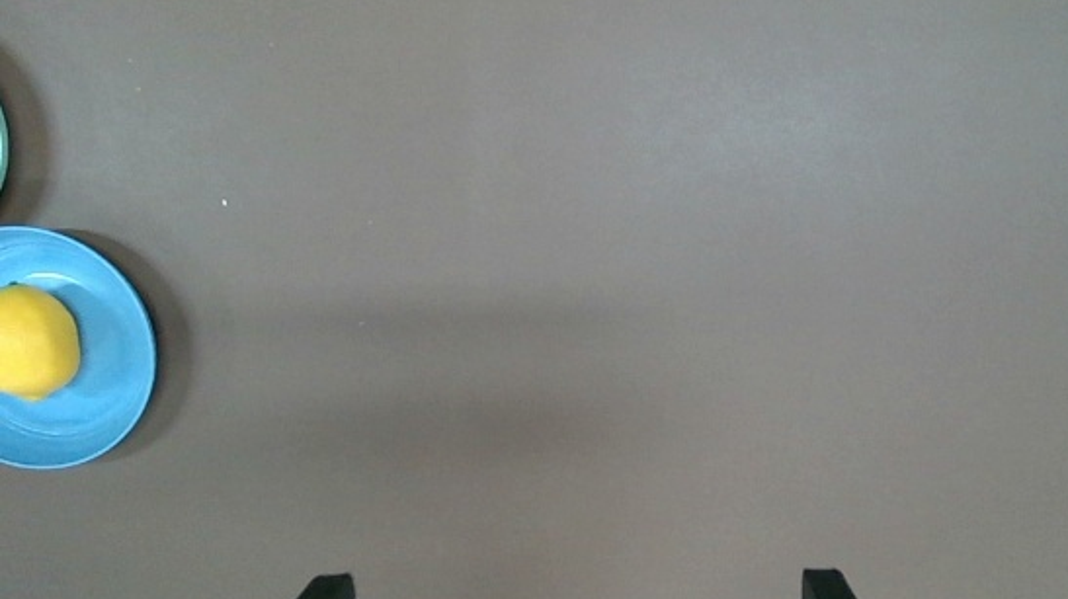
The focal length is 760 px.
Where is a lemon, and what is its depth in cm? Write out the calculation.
Location: (36, 342)
Edges: (41, 289), (41, 399)
Span in pixels = 399 - 289 = 110 px
Actual span ≈ 8.5 cm
Distance from the camera = focal length * actual span / span in pixels = 760 * 8.5 / 110 = 58.7 cm
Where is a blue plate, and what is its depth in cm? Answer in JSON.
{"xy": [116, 395], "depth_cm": 62.1}
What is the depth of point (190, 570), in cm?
65.5
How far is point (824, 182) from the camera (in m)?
0.60
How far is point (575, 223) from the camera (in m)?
0.60
